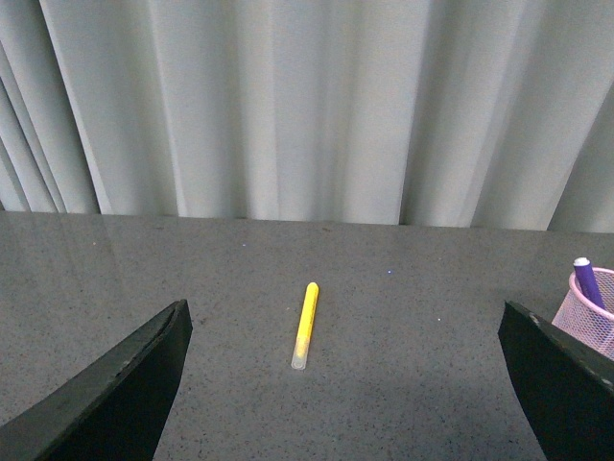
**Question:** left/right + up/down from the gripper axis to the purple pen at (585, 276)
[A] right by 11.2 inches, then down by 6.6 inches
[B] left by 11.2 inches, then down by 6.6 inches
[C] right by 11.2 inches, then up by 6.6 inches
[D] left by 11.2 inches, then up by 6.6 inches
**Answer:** A

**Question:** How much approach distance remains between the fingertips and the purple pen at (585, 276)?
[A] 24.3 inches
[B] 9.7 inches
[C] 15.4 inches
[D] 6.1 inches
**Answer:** B

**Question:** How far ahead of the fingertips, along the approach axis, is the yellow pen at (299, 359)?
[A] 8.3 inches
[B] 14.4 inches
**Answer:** A

